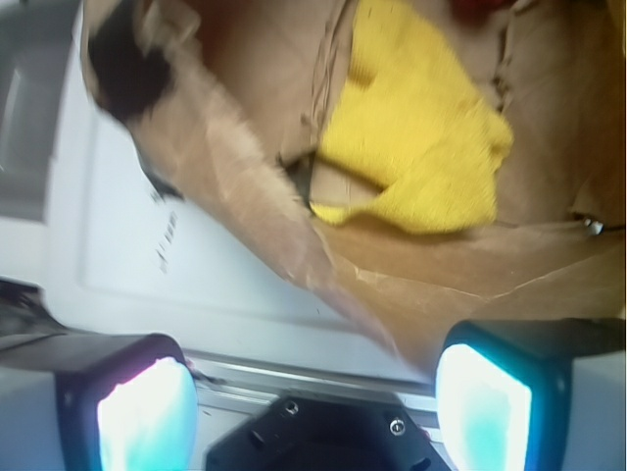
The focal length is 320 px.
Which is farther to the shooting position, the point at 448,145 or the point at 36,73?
the point at 36,73

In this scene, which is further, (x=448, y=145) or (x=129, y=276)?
(x=129, y=276)

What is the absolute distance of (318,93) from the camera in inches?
7.44

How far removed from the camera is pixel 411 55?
0.181m

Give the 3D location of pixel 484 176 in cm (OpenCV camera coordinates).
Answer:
(8.7, -3.0, 14.7)

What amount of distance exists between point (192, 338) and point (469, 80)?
22.9 centimetres

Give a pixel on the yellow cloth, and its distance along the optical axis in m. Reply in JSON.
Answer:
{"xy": [422, 148], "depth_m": 0.166}

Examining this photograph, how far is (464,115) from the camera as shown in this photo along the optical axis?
0.489ft

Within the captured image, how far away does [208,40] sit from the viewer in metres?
0.194

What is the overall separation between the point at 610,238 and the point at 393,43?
0.170 meters

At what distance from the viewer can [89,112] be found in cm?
20.4

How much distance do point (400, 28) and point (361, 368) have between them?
0.203m

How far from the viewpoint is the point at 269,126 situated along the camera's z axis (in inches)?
7.54

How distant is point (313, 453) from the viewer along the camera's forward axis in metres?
0.177

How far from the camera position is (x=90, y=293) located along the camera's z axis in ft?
0.673

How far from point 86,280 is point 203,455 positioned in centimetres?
13.7

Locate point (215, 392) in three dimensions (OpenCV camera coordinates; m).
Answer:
(-0.052, 0.096, 0.201)
